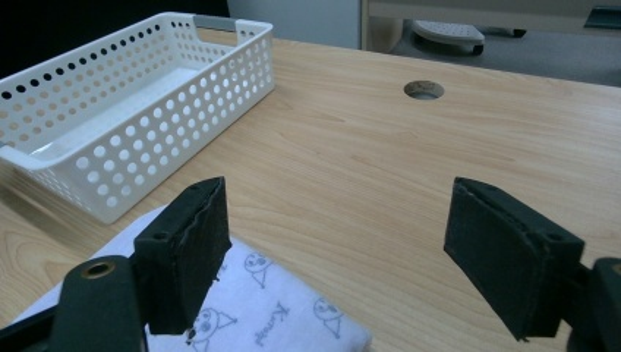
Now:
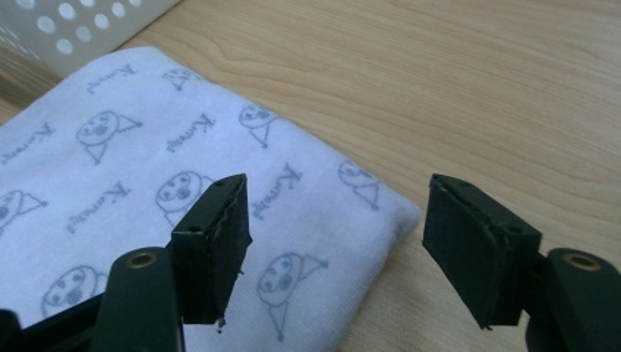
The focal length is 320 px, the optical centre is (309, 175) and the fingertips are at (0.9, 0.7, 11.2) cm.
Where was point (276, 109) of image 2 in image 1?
[269, 248]
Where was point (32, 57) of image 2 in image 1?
[84, 208]
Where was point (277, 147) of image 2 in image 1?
[271, 288]
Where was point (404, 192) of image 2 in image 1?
[363, 316]
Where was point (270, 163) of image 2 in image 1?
[267, 301]
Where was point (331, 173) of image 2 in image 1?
[309, 310]
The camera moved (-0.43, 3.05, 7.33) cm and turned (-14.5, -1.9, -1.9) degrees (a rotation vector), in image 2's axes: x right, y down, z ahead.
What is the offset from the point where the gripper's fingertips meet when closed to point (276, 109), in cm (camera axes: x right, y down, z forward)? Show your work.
Match in image 1: (269, 248)
Lens distortion: small
Corrected for the turn = (269, 248) rotated by (14.5, 1.9, 1.9) degrees = (280, 165)
Parallax in y = 165 - 109 = 56 px
Pixels from centre = 165 - 175 = -10 px
Depth = (focal length · move down - pixels from centre · move ahead) / parallax = (320 · 3.05 - (-10) · 7.33) / 56 = (976 - (-73.3)) / 56 = 1049.3 / 56 = 18.7 cm
Right of the camera = (x - centre x) · depth / focal length = (276 - 309) · 18.7 / 320 = -1.9 cm
Down from the camera = (y - centre y) · depth / focal length = (109 - 175) · 18.7 / 320 = -3.9 cm
Offset = (right, down, depth) - fingertips = (-1.9, -3.9, 18.7) - (0.9, 0.7, 11.2) = (-2.8, -4.6, 7.5) cm
Between the fingers? no
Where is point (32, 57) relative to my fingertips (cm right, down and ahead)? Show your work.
Match in image 1: (84, 208)
Lens distortion: small
Corrected for the turn = (84, 208) rotated by (14.5, 1.9, 1.9) degrees = (98, 119)
Parallax in x = 98 - 32 = 66 px
Pixels from centre = 98 - 309 = -211 px
Depth = (focal length · move right - pixels from centre · move ahead) / parallax = (320 · (-0.43) - (-211) · 7.33) / 66 = (-137.6 - (-1546.63)) / 66 = 1409.03 / 66 = 21.3 cm
Right of the camera ≈ -18.6 cm
Down from the camera ≈ -8.0 cm
Offset = (right, down, depth) - fingertips = (-18.6, -8.0, 21.3) - (0.9, 0.7, 11.2) = (-19.5, -8.7, 10.1) cm
Between the fingers? no
